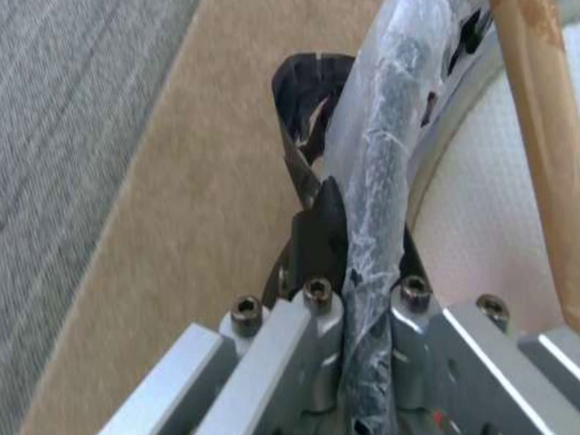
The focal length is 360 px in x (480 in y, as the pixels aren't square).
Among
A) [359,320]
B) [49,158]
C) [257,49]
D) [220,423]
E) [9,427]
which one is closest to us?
[220,423]

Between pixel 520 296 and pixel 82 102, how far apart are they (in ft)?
1.54

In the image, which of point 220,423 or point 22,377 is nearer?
point 220,423

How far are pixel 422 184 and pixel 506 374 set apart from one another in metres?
0.10

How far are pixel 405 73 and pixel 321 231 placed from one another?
47 mm

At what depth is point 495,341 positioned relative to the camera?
76 mm

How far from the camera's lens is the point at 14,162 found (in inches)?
16.03

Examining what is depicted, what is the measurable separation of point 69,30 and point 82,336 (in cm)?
29.7

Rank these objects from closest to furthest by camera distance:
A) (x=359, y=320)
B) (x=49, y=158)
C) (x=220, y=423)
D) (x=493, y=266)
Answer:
(x=220, y=423) → (x=359, y=320) → (x=493, y=266) → (x=49, y=158)

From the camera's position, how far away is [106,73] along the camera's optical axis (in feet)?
1.48

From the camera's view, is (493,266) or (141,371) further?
(141,371)

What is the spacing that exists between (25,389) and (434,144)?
39.3 cm

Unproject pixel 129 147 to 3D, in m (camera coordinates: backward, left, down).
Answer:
(-0.427, 0.186, -0.062)

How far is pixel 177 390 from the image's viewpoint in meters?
0.07

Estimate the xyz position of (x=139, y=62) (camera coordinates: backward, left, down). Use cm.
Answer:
(-46.2, 19.1, -14.8)

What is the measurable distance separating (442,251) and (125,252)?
334 millimetres

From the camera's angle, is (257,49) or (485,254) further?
(257,49)

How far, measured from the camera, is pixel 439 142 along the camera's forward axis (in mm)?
152

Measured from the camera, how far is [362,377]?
98 millimetres

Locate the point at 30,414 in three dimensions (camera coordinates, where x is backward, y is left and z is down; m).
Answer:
(-0.336, 0.233, 0.133)

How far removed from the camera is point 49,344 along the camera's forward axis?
36.0cm

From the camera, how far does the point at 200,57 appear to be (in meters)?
0.47

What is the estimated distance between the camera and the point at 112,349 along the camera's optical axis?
0.36 m
